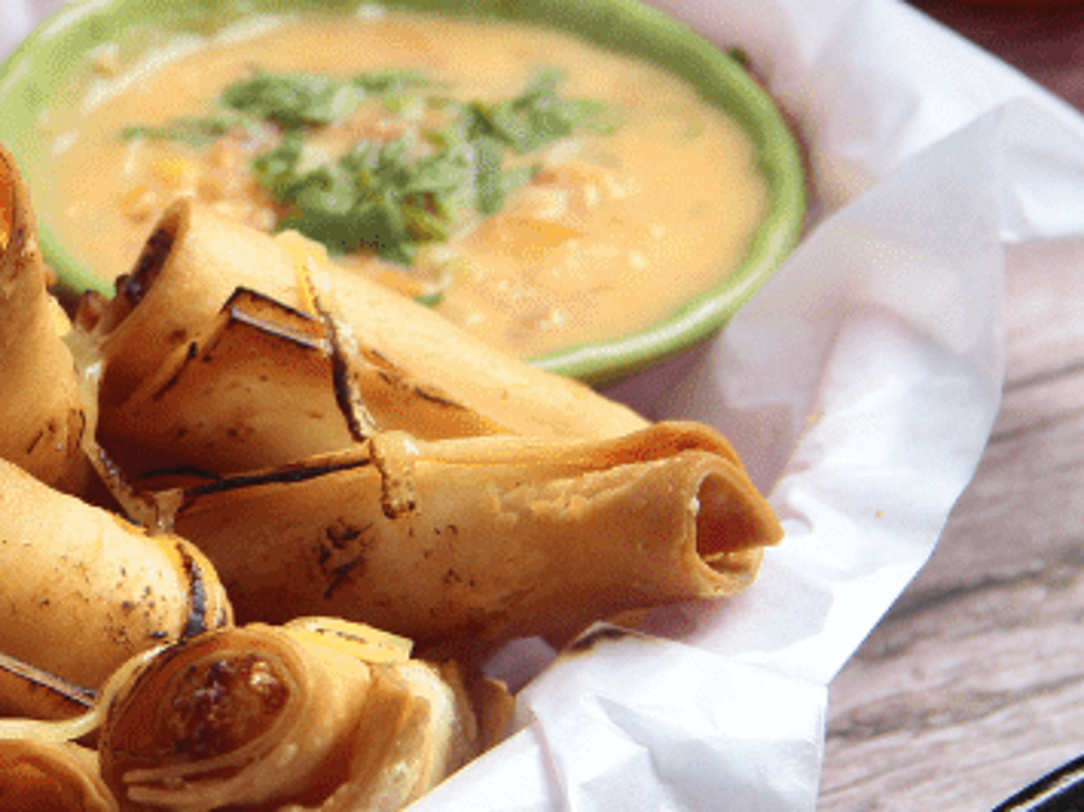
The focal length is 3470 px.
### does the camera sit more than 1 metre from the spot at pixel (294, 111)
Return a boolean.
false

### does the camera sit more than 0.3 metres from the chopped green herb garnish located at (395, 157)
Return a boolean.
true

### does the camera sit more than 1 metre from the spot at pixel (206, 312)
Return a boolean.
false

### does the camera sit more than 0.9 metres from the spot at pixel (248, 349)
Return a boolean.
false

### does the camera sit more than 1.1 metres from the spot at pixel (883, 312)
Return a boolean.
false

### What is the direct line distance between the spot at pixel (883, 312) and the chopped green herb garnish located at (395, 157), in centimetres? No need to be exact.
8 centimetres

